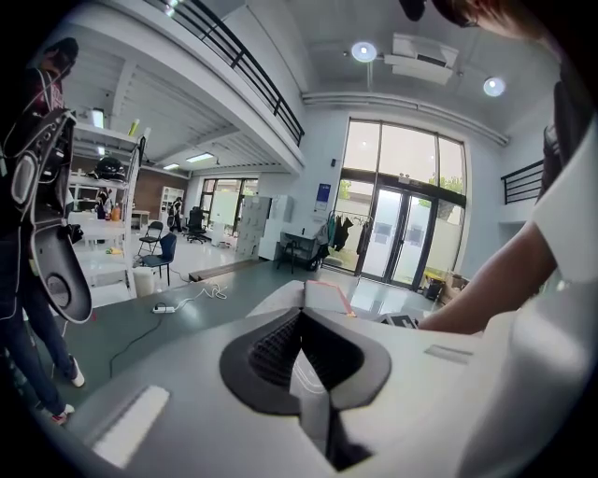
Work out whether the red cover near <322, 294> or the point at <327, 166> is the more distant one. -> The point at <327, 166>
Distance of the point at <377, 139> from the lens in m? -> 3.08 metres
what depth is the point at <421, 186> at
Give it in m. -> 2.74 metres
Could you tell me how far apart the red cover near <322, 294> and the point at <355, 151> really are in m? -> 4.04 metres
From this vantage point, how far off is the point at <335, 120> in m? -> 3.20 metres
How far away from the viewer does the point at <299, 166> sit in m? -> 3.45 metres
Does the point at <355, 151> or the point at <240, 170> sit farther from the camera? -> The point at <240, 170>
